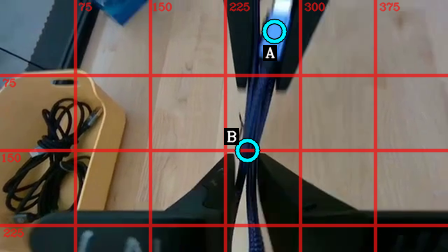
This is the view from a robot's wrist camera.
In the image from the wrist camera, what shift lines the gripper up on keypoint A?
9 millimetres to the right, 61 millimetres up.
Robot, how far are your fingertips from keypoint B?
15 millimetres.
